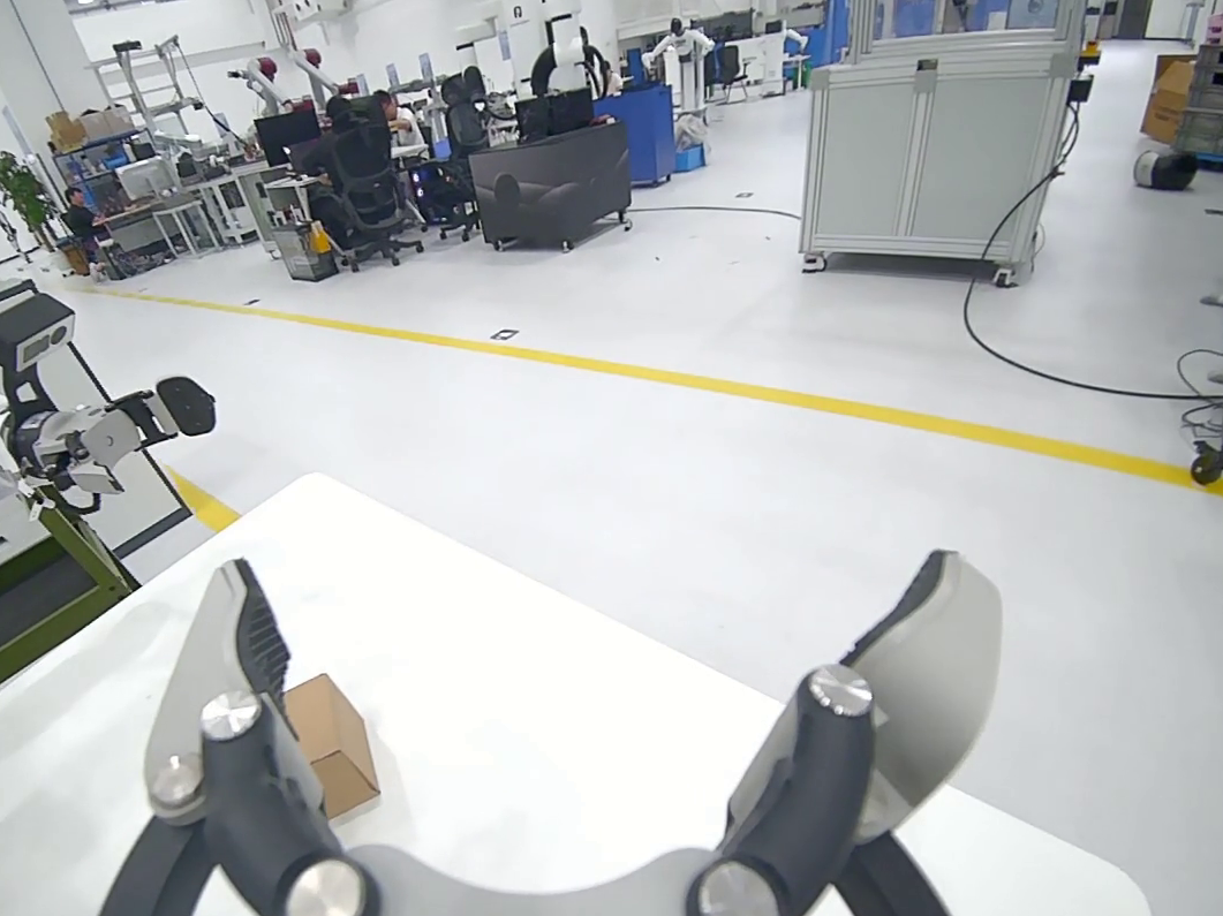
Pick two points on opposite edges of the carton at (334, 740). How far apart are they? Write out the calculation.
Physical size ≈ 11.5 cm
Edges: (310, 679), (361, 806)
Size in pixels = sqrt((361 - 310)^2 + (806 - 679)^2) = 137 px
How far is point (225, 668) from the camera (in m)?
0.09
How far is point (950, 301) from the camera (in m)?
2.40
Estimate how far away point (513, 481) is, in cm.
177.6
